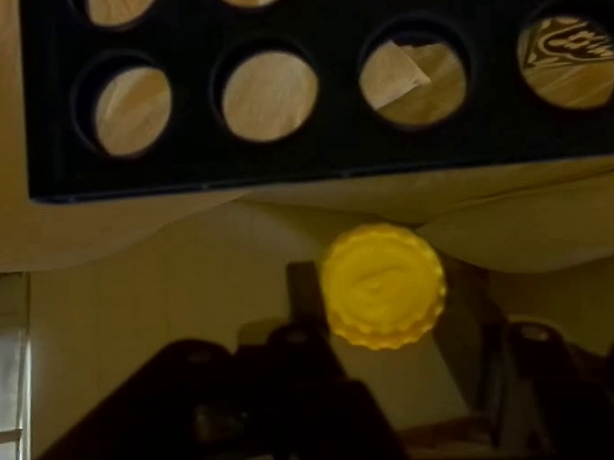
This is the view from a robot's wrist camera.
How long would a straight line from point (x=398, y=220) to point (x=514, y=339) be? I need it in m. 1.51m
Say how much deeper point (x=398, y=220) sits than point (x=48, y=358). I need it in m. 0.29m
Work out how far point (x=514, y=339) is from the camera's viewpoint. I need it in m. 0.13m
